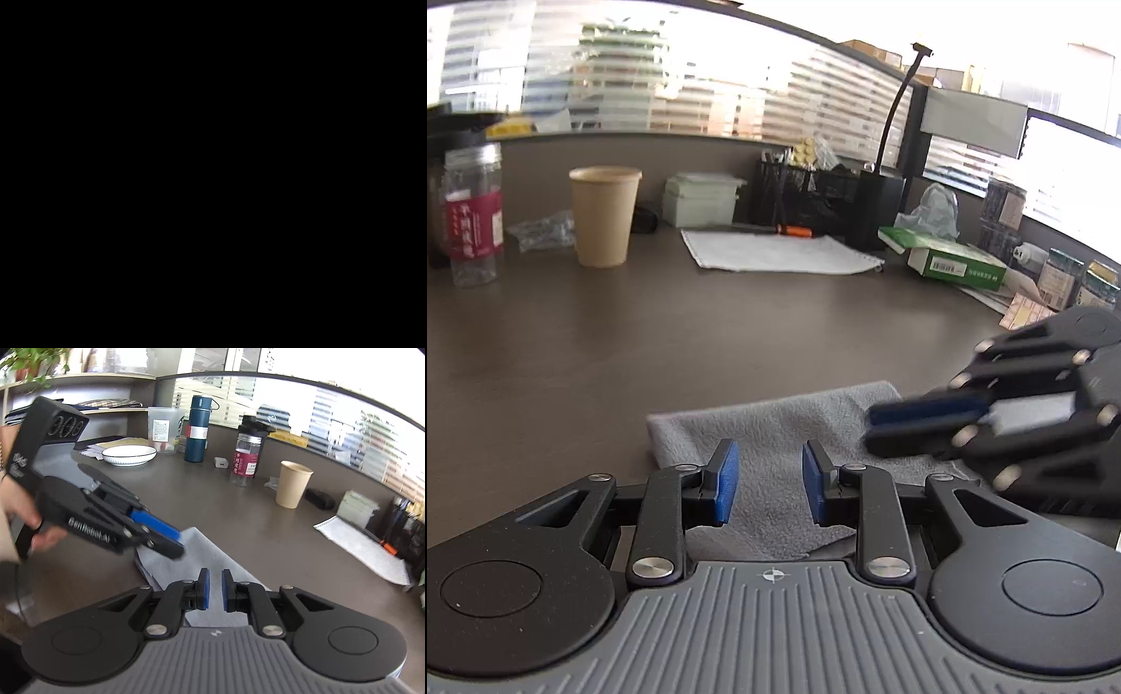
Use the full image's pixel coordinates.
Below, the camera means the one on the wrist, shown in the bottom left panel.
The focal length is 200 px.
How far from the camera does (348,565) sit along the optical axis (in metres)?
0.24

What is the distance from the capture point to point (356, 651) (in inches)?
1.42

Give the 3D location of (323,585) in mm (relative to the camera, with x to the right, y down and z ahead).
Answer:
(128, 71, 200)

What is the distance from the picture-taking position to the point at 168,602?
2.91 inches

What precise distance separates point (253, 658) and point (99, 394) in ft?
3.99

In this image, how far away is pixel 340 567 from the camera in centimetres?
23.4

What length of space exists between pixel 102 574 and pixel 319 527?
33.3 cm

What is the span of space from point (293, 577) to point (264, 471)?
42.6 centimetres

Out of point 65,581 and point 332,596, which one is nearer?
point 65,581

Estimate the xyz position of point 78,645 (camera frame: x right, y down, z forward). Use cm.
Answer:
(-4.0, 3.6, 4.0)

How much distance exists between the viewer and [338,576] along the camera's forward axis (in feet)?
0.71

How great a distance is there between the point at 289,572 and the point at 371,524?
385mm

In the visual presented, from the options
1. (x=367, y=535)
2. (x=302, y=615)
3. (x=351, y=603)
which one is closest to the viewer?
(x=302, y=615)

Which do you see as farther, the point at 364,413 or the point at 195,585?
the point at 364,413

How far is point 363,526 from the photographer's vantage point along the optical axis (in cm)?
38.6

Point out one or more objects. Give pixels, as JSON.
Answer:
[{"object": "white plate", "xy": [129, 454]}, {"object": "blue flask", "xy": [198, 429]}]

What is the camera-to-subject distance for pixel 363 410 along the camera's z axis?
363 mm

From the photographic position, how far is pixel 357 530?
355mm
